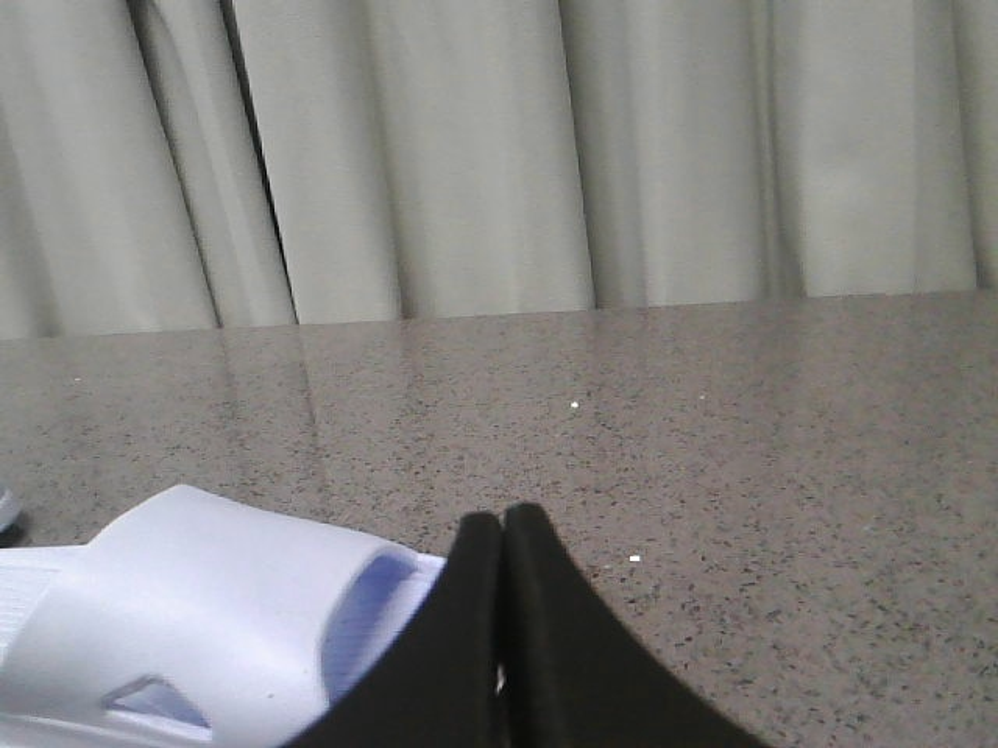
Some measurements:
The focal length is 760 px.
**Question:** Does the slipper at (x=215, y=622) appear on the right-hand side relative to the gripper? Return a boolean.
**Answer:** False

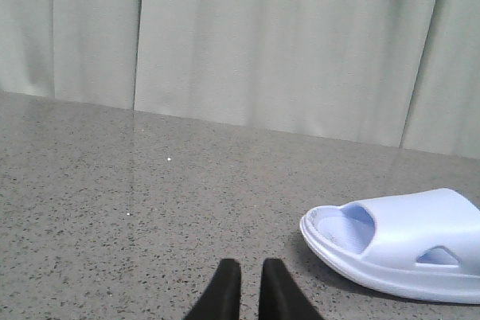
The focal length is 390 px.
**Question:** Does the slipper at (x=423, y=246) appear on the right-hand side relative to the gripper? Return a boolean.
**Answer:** True

